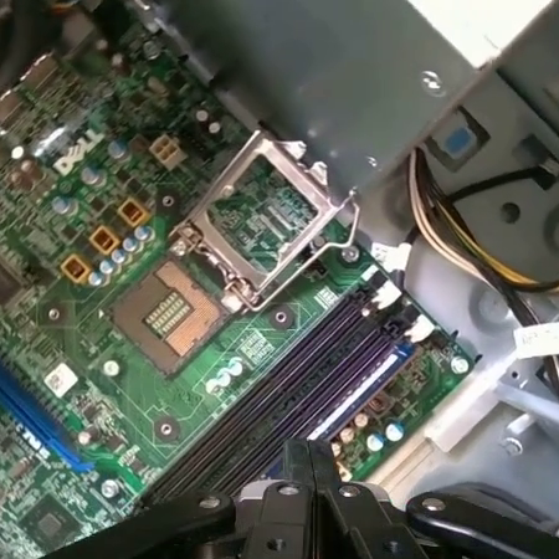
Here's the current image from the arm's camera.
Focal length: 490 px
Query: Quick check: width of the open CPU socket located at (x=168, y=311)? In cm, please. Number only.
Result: 4.0
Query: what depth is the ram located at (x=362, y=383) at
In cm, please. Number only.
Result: 21.3
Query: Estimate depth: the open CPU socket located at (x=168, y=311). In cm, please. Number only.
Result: 22.8
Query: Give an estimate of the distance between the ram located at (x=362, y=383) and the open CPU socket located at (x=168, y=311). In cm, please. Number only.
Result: 9.4
